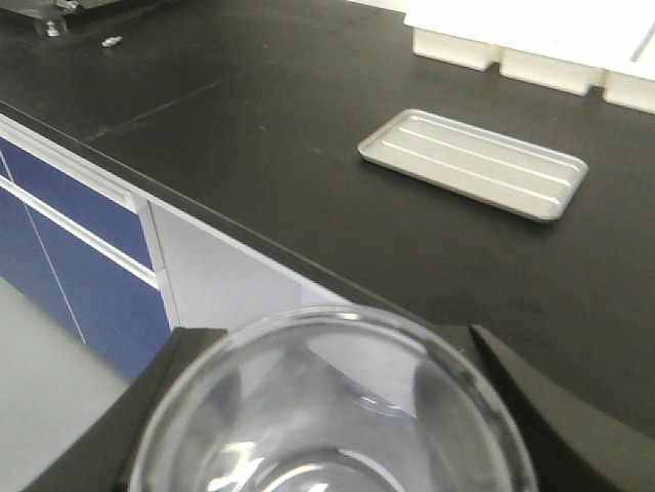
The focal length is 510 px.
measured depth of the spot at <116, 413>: 0.09m
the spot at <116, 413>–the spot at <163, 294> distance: 0.75m
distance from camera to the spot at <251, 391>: 0.10m
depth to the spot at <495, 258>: 0.49m
